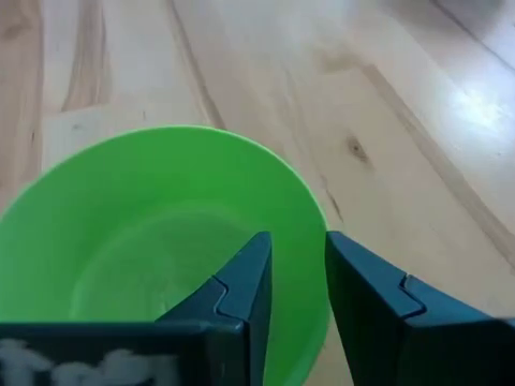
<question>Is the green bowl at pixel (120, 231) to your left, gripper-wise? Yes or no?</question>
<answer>Yes</answer>
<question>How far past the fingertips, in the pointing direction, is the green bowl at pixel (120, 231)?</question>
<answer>Roughly 0.039 meters.</answer>
